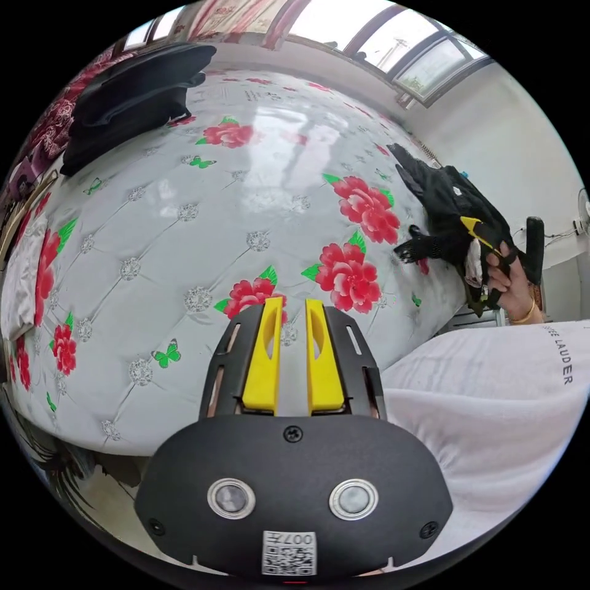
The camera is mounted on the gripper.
Distance (the point at (260, 233), the point at (144, 265)) (cm)	20.6
viewer distance to the point at (292, 407) (cm)	23.9
the point at (314, 177) depth (cm)	37.2
the point at (288, 276) depth (cm)	29.0
the point at (198, 241) ↔ the point at (288, 276) distance (cm)	16.3
